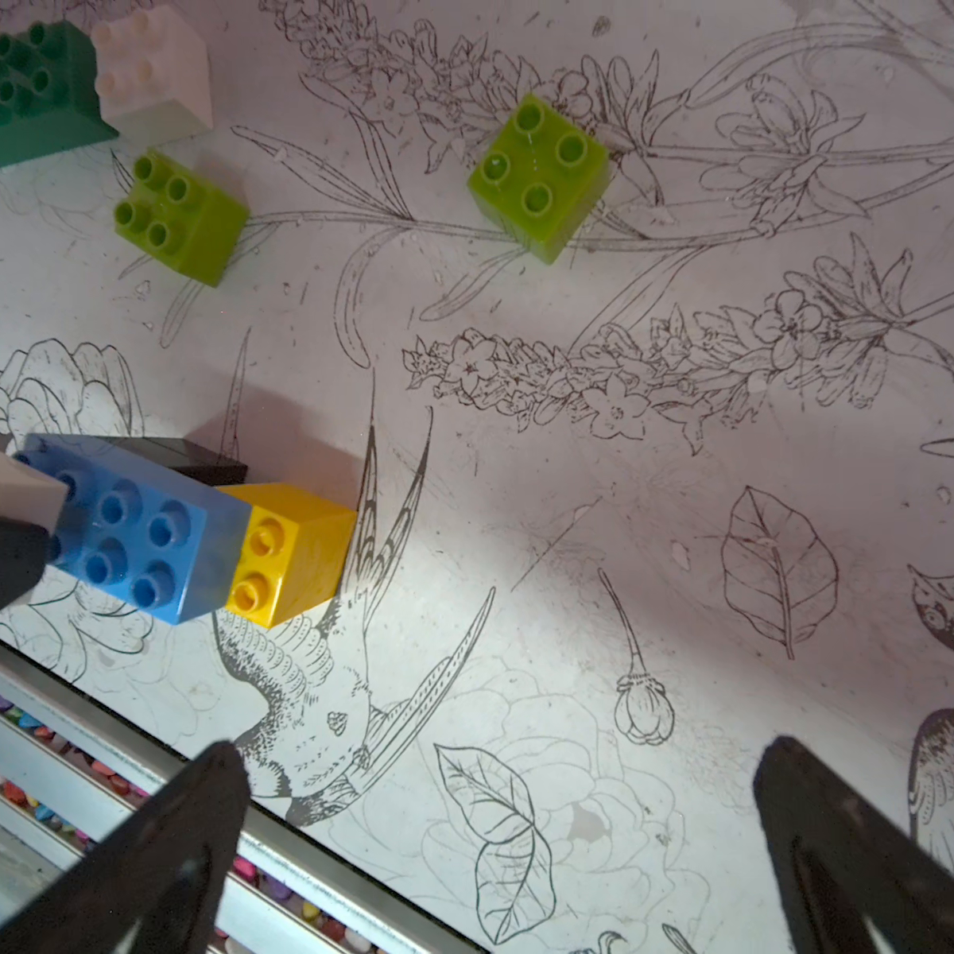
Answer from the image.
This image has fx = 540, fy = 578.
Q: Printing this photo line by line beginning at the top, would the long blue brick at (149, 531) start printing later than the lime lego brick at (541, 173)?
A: yes
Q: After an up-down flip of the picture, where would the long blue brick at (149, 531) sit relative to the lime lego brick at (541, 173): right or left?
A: left
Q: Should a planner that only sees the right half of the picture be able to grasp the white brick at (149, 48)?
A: no
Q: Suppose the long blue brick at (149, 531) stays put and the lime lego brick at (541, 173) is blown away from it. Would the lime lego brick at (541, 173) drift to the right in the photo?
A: yes
